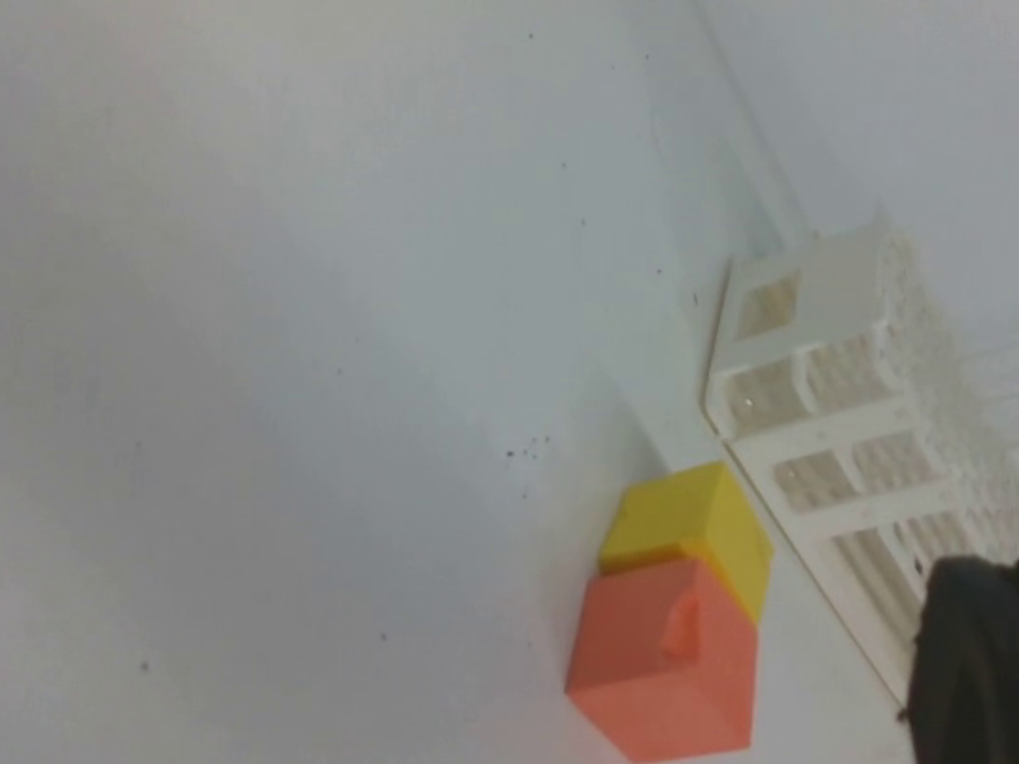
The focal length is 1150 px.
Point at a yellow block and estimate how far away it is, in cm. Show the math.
Location: (687, 538)
Endpoints: (621, 503), (772, 553)
Size in the image = sqrt((772 - 621)**2 + (553 - 503)**2) = 159 px
Actual size ~ 4.6 cm
Distance = focal length * actual size / size in the image = 1150 * 4.6 / 159 = 33.3 cm
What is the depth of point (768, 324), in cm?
43.8
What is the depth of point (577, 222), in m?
0.386
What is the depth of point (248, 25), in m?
0.283
